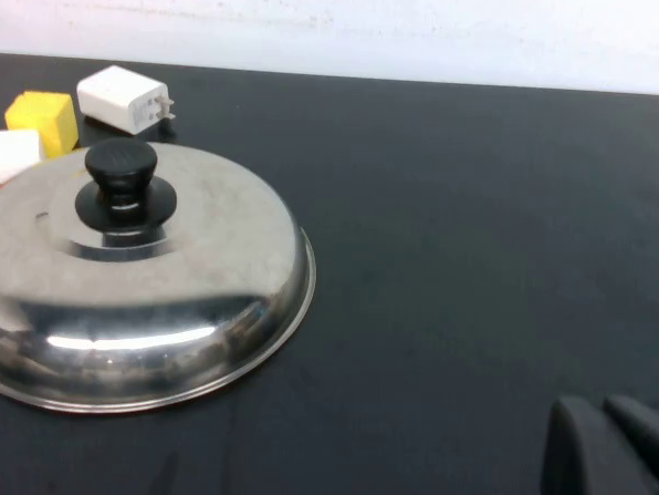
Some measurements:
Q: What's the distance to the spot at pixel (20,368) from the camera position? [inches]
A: 13.0
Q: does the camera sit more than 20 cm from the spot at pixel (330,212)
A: yes
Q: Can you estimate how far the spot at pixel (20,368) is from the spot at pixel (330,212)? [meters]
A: 0.224
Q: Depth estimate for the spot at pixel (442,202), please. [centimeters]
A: 49.4
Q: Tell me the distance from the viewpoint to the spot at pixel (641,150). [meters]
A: 0.586
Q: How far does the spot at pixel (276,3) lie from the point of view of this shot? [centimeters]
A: 62.1
